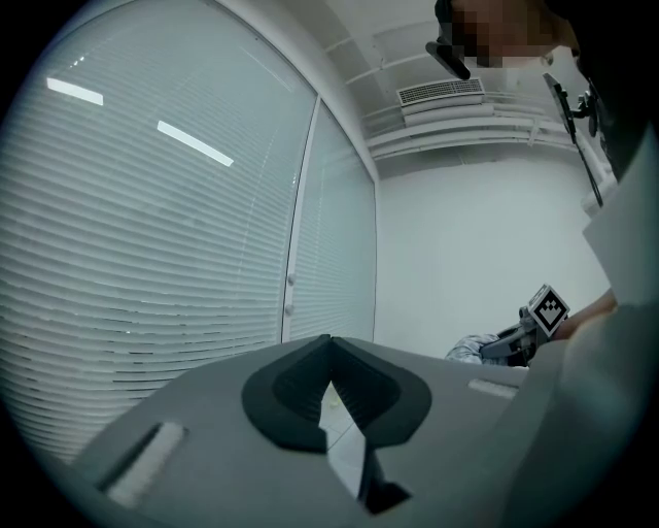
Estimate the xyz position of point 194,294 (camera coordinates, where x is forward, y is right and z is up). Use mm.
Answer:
(300, -327, -78)

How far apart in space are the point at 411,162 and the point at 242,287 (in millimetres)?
2483

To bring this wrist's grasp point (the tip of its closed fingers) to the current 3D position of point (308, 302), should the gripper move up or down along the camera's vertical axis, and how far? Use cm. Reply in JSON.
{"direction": "down", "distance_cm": 11.9}

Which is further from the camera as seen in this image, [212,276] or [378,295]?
[378,295]

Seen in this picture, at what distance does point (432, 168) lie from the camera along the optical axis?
1662 mm

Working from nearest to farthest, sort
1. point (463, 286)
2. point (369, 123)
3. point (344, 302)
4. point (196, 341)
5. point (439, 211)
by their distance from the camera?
point (196, 341)
point (344, 302)
point (463, 286)
point (439, 211)
point (369, 123)

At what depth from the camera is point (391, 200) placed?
180.9 centimetres

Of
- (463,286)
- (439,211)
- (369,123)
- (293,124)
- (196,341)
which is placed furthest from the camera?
(369,123)

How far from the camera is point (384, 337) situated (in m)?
1.435

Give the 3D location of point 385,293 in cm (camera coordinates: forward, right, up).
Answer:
(154.6, 57.9, -32.8)

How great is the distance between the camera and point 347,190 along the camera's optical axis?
41.39 inches

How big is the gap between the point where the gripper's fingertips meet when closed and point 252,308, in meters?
0.418

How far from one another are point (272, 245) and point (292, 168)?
0.357m

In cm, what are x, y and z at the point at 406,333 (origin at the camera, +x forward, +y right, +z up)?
(136.6, 75.4, -71.0)

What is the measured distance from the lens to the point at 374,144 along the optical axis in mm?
1564

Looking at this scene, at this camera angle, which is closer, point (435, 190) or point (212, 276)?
point (212, 276)

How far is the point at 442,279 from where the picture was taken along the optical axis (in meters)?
1.346

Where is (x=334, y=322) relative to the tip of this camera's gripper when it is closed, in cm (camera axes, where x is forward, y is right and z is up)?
(69.4, 1.5, -27.2)

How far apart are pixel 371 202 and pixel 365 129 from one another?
1.078m

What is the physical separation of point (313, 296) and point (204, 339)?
0.443 metres

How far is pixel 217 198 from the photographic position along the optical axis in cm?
35.4

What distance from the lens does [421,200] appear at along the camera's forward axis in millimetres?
1639

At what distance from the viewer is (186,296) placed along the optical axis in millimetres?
284

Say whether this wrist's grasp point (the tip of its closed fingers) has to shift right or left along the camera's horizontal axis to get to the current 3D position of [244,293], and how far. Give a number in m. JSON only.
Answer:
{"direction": "left", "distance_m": 0.258}

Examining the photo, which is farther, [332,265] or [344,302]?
[344,302]

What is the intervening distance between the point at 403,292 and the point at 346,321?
0.847 m

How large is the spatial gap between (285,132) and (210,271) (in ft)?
2.122
